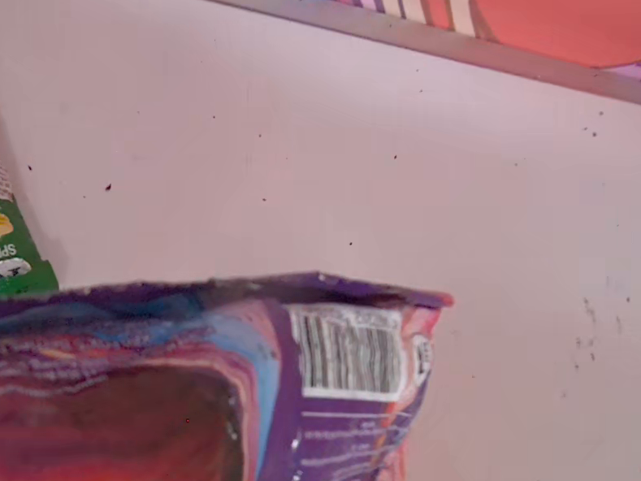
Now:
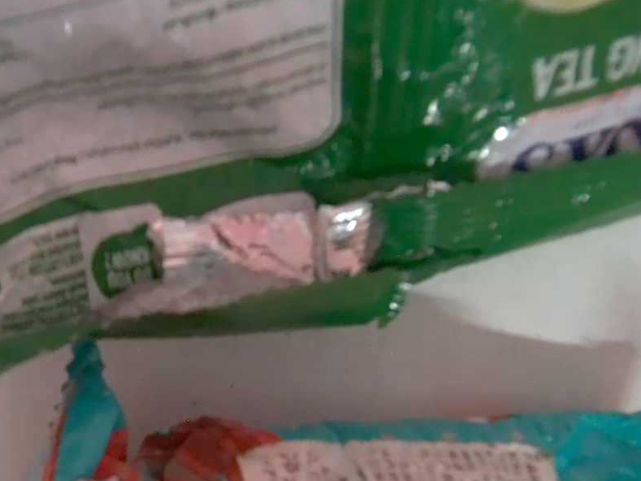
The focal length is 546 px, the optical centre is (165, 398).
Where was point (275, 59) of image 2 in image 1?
out of view
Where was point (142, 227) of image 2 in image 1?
out of view
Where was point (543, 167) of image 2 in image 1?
out of view
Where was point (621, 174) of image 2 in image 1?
out of view
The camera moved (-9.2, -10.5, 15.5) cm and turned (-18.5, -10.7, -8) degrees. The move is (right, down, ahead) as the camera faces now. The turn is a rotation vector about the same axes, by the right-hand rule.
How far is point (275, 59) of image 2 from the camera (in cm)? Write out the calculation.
In image 1: out of view, so can't triangulate
Estimated depth ≈ 7.0 cm
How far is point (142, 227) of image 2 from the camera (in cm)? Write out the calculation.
In image 1: out of view, so can't triangulate
Estimated depth ≈ 7.6 cm
